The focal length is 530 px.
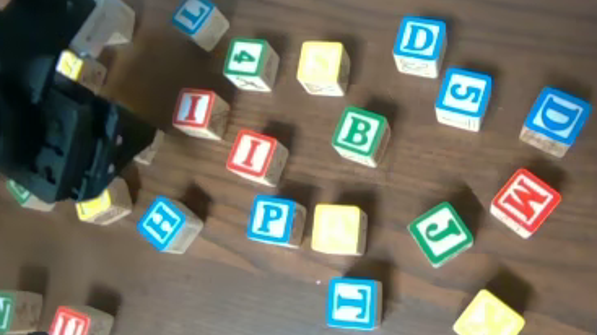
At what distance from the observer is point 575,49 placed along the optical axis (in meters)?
0.35

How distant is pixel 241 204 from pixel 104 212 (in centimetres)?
10.5

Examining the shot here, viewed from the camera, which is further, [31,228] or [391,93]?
[31,228]

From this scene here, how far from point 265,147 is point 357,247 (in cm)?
9.6

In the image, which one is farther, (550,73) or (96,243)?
(96,243)

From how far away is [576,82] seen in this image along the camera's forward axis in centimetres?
34.9

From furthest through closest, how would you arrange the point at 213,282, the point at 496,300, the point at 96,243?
the point at 96,243, the point at 213,282, the point at 496,300

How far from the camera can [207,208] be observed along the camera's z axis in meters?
0.41

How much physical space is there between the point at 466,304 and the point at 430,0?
0.22 m

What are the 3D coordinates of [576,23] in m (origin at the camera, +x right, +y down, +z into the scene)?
(0.193, -0.100, 0.358)

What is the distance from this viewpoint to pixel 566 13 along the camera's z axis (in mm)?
362

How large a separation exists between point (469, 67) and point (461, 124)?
0.05 meters

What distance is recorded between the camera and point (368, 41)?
1.319 feet

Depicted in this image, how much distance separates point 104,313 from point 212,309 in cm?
9.3

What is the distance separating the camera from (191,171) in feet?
1.39

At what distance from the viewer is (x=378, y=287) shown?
331 mm

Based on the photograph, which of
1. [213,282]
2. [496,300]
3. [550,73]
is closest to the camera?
[496,300]

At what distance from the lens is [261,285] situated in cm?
38.3

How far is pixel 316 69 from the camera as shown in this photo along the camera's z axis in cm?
37.6

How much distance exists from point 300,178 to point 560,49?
0.666ft

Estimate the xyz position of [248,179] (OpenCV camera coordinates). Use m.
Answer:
(-0.038, 0.009, 0.404)

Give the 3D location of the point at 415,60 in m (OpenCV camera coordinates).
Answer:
(0.081, -0.073, 0.360)

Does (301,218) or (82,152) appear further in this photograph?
(301,218)
